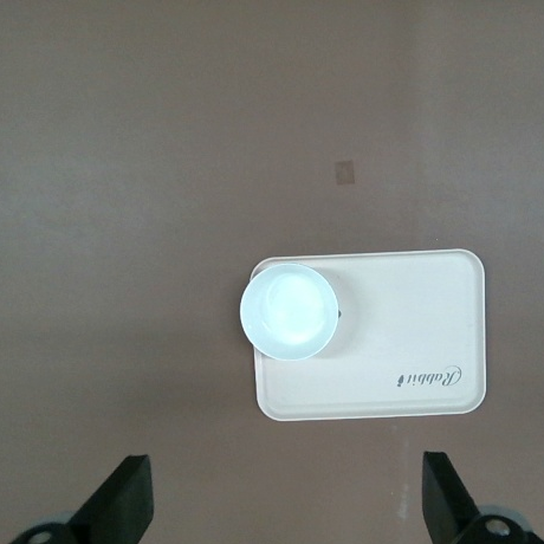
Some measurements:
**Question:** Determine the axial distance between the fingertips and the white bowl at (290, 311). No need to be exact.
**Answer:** 43 cm

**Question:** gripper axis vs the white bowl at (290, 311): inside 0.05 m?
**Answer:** yes

